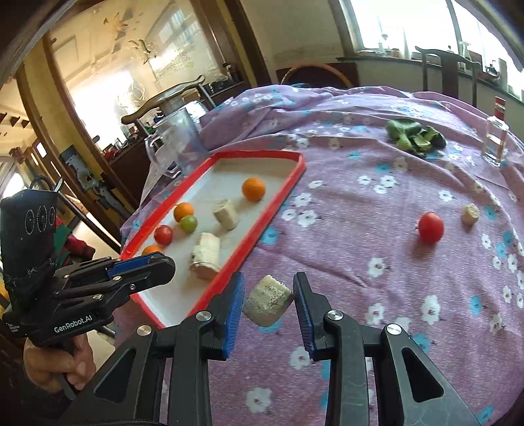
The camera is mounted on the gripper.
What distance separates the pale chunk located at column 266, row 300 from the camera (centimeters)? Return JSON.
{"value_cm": 10.9}

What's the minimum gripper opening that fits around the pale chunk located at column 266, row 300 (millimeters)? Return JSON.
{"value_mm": 23}

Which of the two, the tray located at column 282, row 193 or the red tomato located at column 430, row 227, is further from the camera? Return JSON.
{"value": "tray"}

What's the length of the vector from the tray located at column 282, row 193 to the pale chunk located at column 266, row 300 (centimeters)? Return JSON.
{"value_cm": 17.1}

